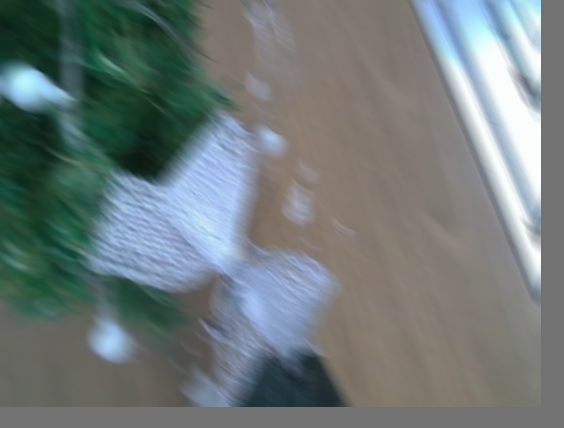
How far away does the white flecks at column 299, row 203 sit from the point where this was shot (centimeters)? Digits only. 35
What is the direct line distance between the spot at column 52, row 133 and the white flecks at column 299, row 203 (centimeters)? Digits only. 20
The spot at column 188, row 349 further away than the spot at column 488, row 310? Yes
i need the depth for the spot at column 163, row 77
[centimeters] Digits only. 18
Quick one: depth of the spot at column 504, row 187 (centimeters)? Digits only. 30
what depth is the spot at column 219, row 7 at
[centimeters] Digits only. 42
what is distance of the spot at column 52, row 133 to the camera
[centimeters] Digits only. 18
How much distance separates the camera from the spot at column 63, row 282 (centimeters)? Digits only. 20
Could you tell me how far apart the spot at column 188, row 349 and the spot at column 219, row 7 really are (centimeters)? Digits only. 30
